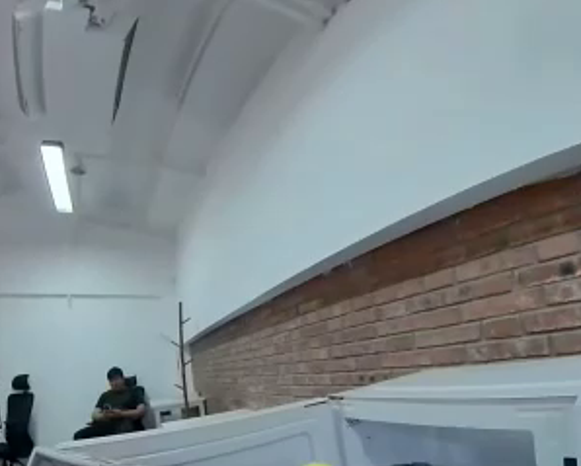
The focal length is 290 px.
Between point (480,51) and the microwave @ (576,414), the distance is 91 cm.
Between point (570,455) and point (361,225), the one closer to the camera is point (570,455).
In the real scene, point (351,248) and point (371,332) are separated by 32 cm, point to point.
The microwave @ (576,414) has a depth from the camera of 11 cm.
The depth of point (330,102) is 131 cm.
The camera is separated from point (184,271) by 379 cm.
